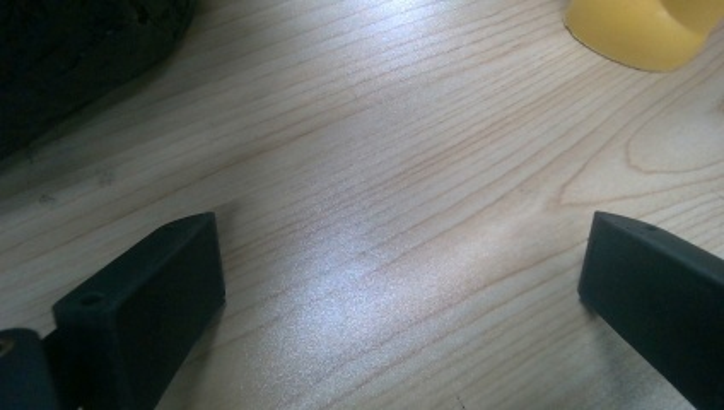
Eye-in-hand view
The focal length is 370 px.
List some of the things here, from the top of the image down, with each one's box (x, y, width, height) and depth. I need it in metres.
1. black object: [0, 0, 196, 159], 0.087 m
2. yellow cup: [565, 0, 159, 72], 0.126 m
3. black object: [579, 212, 145, 196], 0.076 m
4. black object: [0, 214, 224, 196], 0.064 m

